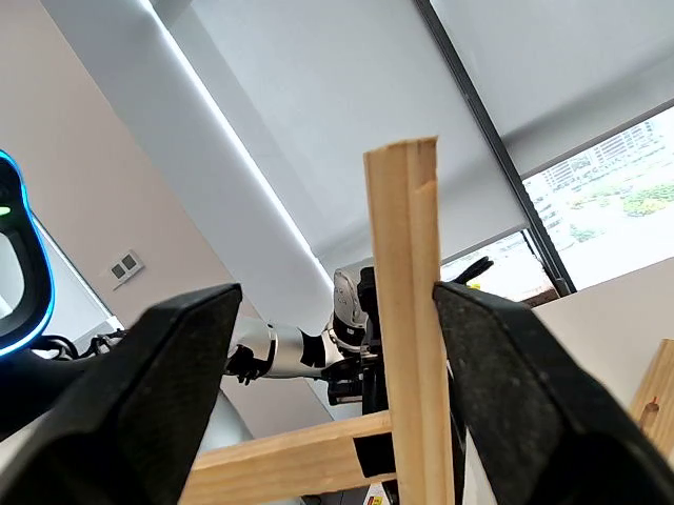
**Question:** camera distance: pixel (305, 225) less than the leg at (405, 317)?
**Answer:** no

**Question:** In this picture, how far from the camera is pixel (369, 115)?
**Answer:** Pixel (369, 115) lies at roughly 138 cm from the camera.

**Question:** Pixel (514, 18) is it farther from camera than pixel (81, 390)?
**Answer:** yes

